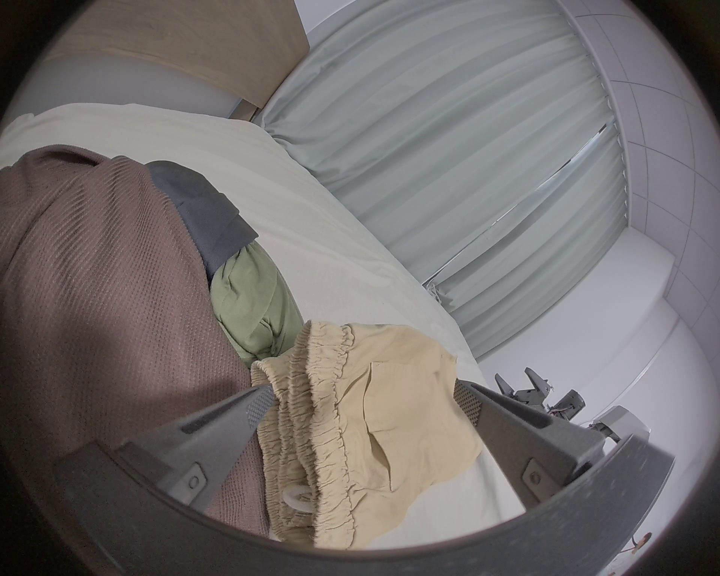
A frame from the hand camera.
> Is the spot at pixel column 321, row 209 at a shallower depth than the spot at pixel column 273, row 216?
no
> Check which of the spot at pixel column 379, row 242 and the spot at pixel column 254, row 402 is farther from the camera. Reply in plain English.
The spot at pixel column 379, row 242.
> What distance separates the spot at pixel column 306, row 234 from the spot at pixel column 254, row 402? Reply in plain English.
0.365 m
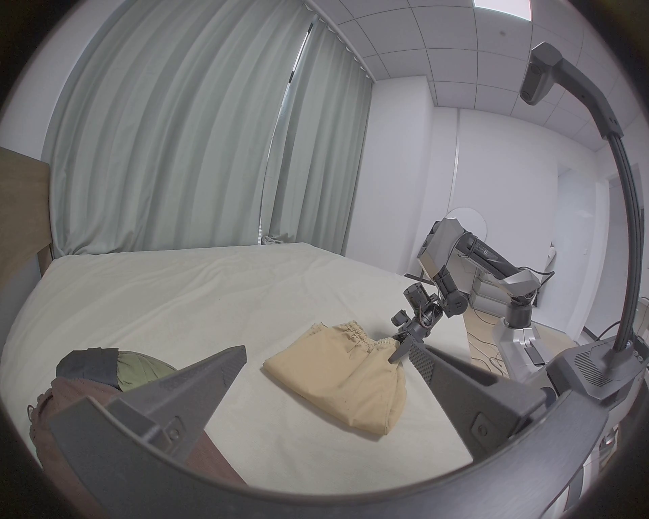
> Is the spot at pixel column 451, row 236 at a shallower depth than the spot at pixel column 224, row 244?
yes
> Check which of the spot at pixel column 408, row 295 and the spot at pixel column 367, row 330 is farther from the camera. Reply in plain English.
The spot at pixel column 367, row 330.
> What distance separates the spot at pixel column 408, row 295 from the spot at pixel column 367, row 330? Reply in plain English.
0.174 m
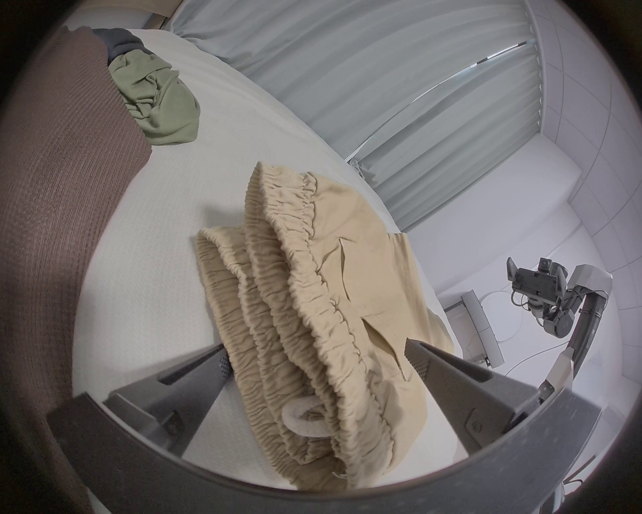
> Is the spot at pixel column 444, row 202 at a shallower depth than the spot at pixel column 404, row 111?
no
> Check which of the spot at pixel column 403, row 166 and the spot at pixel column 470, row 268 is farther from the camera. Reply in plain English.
The spot at pixel column 470, row 268.
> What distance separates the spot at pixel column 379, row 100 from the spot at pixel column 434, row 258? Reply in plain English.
1.735 m
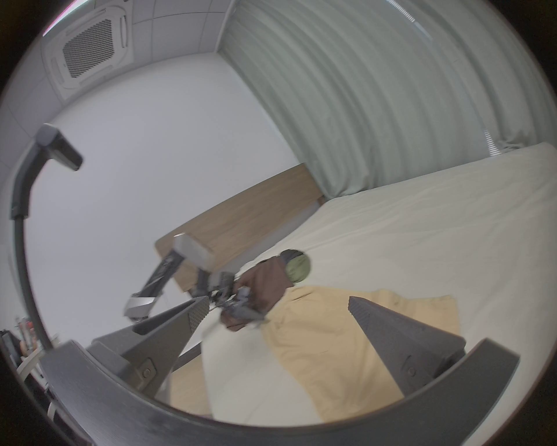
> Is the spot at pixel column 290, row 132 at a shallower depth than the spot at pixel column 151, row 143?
no
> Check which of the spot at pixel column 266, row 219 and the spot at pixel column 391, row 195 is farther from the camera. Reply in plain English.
The spot at pixel column 266, row 219.
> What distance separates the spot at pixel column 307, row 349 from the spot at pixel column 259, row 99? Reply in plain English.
1.971 m
